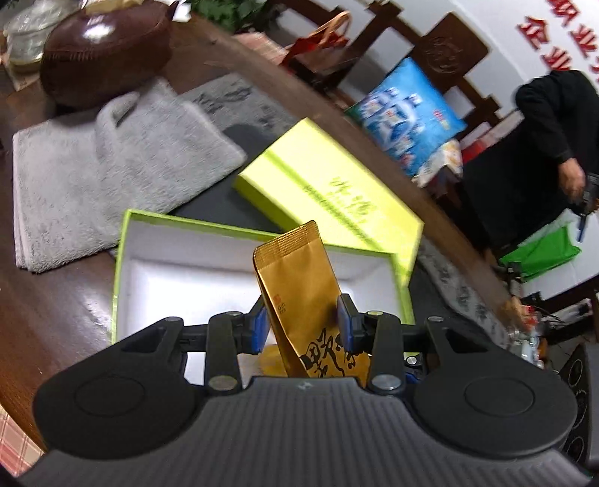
(1) What's the depth to the spot at pixel (251, 102)? (Unit: millimeters) Just the number.
Solution: 460
(2) the spot at pixel (359, 66) vs the spot at pixel (136, 243), which is further away
Solution: spot at pixel (359, 66)
(3) From where the camera stands, is the spot at pixel (215, 60) or the spot at pixel (368, 72) closer?
Solution: spot at pixel (215, 60)
(4) What's the camera's distance to the spot at pixel (380, 38)? (Unit: millimeters) Just the number.
Solution: 1050
(5) Guess how far the spot at pixel (350, 85) is from the lens. (Unit: millimeters) Just the number.
Solution: 1299
(6) Let me check the distance from the spot at pixel (136, 243) to the spot at pixel (359, 66). (Unit: millimeters) Just the number.
Solution: 1382
(7) Could you work out the distance between the spot at pixel (251, 102) and the spot at pixel (350, 85)? (Unit: millimeters) Just the number.
Solution: 1051
